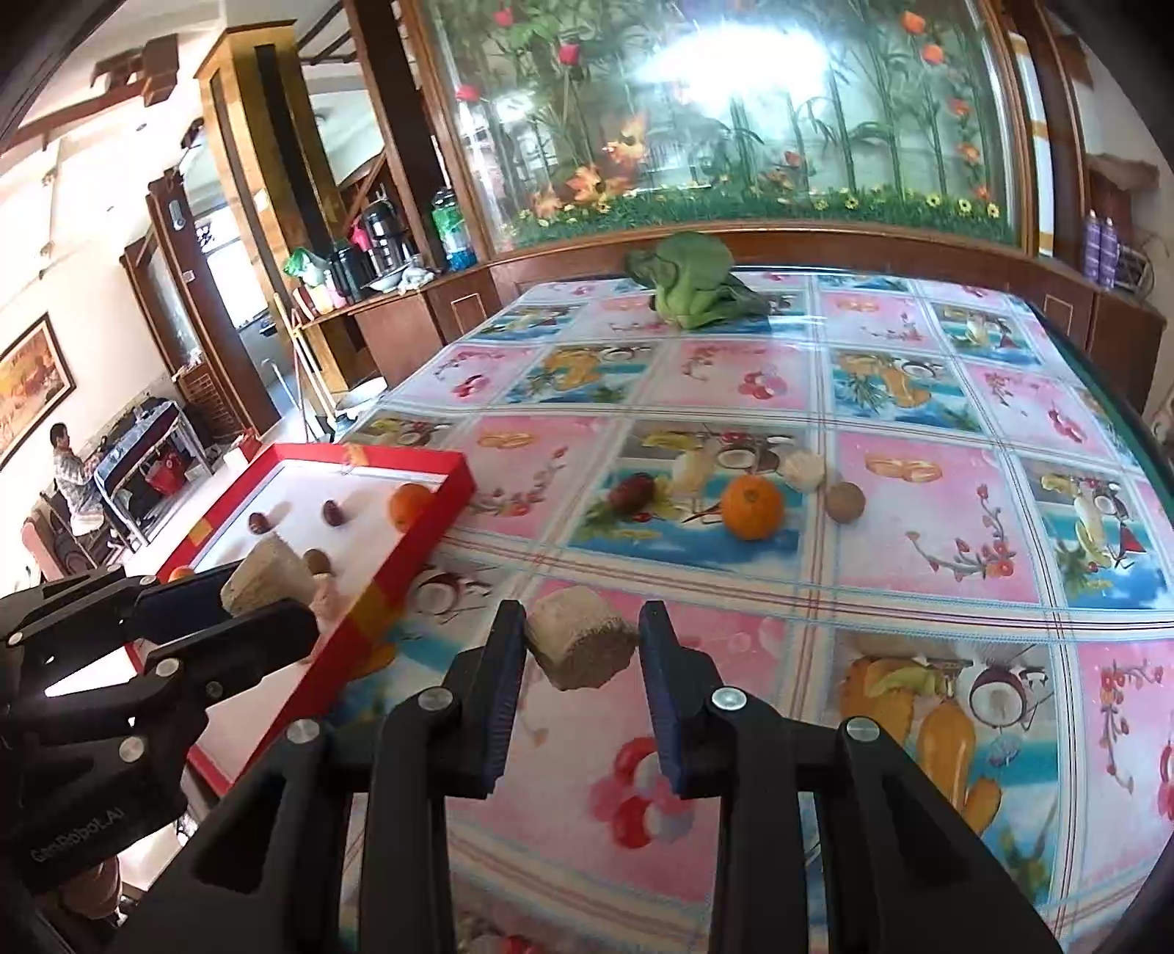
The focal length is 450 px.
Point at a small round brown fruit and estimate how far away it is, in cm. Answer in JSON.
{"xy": [633, 492], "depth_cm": 25.6}
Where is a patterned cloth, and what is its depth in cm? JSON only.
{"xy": [960, 588], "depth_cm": 16.1}
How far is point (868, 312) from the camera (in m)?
0.407
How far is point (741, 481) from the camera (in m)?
0.224
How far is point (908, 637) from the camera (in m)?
0.156
